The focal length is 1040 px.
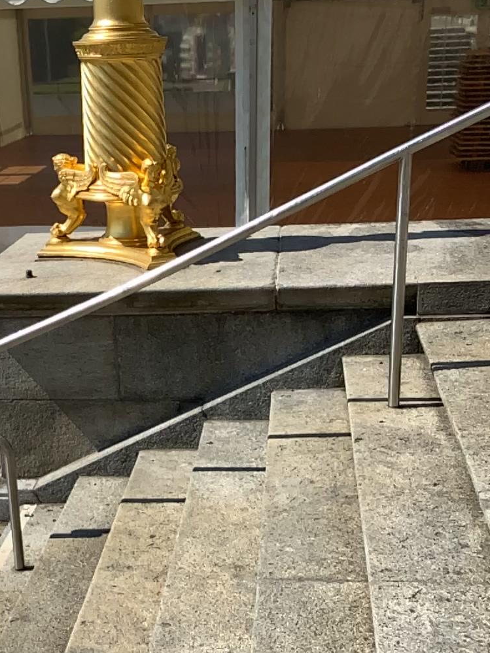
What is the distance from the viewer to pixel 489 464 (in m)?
3.04

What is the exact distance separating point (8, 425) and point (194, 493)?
1.18m

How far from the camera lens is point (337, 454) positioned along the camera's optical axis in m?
3.77

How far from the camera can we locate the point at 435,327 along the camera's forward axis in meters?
4.31

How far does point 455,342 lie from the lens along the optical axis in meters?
4.11

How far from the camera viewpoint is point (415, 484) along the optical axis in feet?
10.6

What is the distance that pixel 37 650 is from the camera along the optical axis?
3334mm

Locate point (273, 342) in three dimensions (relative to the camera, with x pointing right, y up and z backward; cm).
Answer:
(12, -7, -462)

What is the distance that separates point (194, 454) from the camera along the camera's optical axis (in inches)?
174

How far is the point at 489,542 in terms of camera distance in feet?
9.16

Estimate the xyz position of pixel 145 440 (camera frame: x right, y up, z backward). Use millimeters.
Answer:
(-446, -512, -4661)

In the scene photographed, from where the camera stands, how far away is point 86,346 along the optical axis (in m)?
4.68

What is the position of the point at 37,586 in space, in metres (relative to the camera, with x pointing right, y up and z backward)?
(-0.76, -0.95, -3.72)
